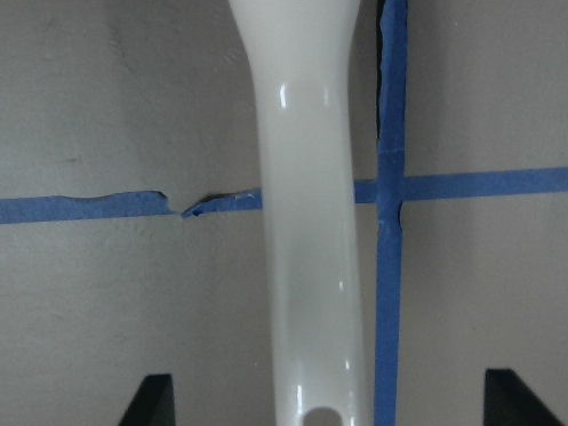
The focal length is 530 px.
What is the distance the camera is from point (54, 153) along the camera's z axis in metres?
0.190

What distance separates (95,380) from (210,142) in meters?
0.119

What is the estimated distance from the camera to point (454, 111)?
18.8cm

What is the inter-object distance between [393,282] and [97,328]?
0.402 ft

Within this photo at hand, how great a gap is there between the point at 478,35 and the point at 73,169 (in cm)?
15.0

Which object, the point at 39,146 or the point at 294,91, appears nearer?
the point at 294,91

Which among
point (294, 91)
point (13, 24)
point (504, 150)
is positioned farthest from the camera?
point (504, 150)

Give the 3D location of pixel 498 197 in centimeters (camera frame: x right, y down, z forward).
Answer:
(8.2, -0.6, 20.2)

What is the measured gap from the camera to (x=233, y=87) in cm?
18.2

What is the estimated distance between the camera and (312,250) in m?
0.125

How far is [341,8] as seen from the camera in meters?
0.120

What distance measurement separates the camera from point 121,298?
0.215 m

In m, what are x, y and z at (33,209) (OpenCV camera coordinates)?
(-0.094, -0.001, 0.198)

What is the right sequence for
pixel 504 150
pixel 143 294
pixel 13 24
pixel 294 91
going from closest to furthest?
1. pixel 294 91
2. pixel 13 24
3. pixel 504 150
4. pixel 143 294

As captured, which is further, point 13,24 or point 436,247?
point 436,247

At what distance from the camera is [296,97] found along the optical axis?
123 millimetres

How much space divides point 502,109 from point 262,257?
0.342 feet

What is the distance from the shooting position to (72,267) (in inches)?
8.21

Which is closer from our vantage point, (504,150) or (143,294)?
(504,150)

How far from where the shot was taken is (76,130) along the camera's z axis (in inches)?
7.37

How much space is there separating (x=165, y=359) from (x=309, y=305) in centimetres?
12.2

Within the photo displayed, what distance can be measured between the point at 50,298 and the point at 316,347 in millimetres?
133

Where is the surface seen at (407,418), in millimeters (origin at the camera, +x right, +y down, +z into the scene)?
(56, 94, 244)
